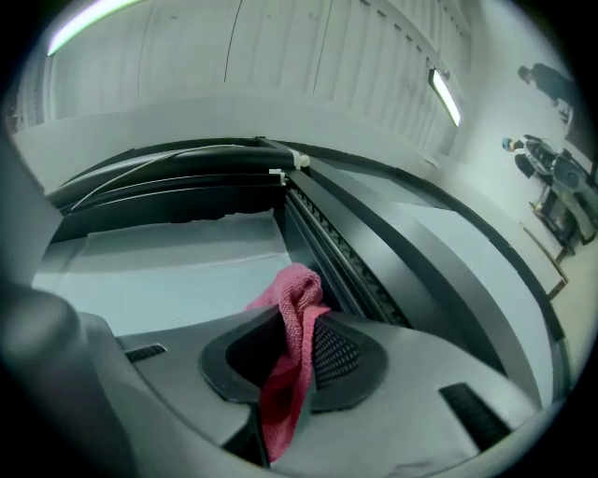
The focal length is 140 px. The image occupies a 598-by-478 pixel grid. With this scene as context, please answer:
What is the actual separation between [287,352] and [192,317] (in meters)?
0.089

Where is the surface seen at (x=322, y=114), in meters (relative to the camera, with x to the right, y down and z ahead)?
(0.196, -0.952, 0.877)

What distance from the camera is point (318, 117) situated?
88.1cm

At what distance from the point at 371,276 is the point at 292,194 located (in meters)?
0.121

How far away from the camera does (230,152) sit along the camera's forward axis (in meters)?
0.164

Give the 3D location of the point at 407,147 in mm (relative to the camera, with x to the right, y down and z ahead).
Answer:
(1364, -1106, 1302)

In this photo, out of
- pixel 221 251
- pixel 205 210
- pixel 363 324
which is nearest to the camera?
pixel 363 324

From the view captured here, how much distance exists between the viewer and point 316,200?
0.131 metres

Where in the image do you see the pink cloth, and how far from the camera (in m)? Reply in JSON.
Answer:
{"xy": [291, 356], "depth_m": 0.089}

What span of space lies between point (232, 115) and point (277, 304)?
3.513ft

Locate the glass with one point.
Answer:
[159, 270]

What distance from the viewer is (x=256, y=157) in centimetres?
17.5

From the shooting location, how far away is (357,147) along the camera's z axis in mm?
1151

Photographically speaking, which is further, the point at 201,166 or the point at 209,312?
the point at 201,166

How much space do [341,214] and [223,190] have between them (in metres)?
0.164

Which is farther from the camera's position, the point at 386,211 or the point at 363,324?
the point at 386,211

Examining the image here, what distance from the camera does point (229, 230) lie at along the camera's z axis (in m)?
0.199

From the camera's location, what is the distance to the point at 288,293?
97 mm

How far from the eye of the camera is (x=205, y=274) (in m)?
0.138
